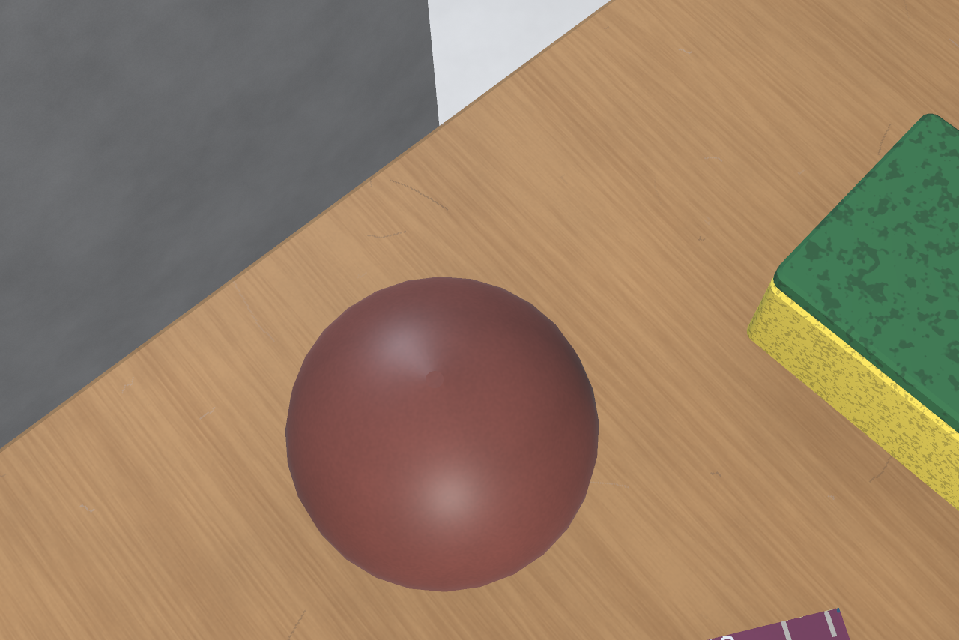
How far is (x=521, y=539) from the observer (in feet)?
0.76

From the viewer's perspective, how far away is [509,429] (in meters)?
0.22

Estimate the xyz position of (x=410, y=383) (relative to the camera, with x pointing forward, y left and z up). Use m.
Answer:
(0.224, 0.013, -0.012)

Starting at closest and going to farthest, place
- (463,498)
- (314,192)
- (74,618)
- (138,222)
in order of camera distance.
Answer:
(463,498) → (74,618) → (138,222) → (314,192)

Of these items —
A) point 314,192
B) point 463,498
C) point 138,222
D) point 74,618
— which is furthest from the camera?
point 314,192

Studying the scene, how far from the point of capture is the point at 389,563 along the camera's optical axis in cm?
23.4

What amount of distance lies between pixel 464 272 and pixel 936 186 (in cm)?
11.5

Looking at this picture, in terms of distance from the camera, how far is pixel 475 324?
0.760 ft

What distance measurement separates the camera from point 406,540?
0.746ft

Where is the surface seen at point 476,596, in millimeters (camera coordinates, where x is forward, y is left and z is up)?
(274, 1, -64)

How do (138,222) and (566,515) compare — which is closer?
(566,515)

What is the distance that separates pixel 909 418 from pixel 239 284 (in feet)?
0.55

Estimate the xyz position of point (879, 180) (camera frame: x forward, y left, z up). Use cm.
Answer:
(27.1, -9.1, 3.2)

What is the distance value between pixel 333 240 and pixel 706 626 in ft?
0.44

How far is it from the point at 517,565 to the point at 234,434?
0.286 ft

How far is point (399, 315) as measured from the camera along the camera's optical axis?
0.767 ft

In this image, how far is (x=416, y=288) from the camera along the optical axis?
0.24 metres

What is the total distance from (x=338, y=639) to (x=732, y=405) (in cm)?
11.0

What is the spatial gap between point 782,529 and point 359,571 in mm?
100

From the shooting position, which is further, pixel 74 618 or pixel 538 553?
pixel 74 618

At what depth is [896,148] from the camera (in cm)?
27.4

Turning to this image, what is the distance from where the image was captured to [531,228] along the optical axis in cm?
31.0

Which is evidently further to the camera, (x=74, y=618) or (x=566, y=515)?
(x=74, y=618)
